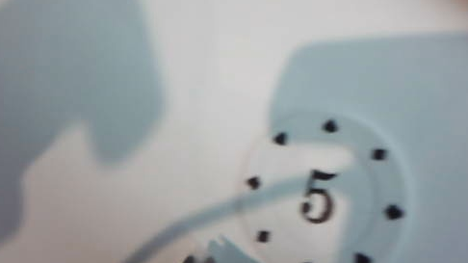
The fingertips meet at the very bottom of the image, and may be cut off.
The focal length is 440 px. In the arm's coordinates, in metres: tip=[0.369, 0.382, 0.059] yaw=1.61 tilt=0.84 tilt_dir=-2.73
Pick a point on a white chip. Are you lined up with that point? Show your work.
White chip: pixel (324, 195)
Going straight down, the gripper lands at: (229, 248)
Offset right in the picture ≈ 0.025 m
Offset up in the picture ≈ 0.014 m
Picture right, in the arm's axes = (cos(yaw), sin(yaw)) = (cos(1.61), sin(1.61)) = (-0.039, 0.999)
Picture up, in the arm's axes = (-sin(yaw), cos(yaw)) = (-0.999, -0.039)
Move = offset right × picture right + offset up × picture up = 0.025 × (-0.039, 0.999) + 0.014 × (-0.999, -0.039) = (-0.015, 0.024) m
Target = tip + move = (0.369, 0.382) + (-0.015, 0.024) = (0.354, 0.406) m
Length of the move = √((-0.015)² + 0.024²) = 0.028 m
Lined up (within 0.02 m)? 0.028 ≥ 0.02, so no
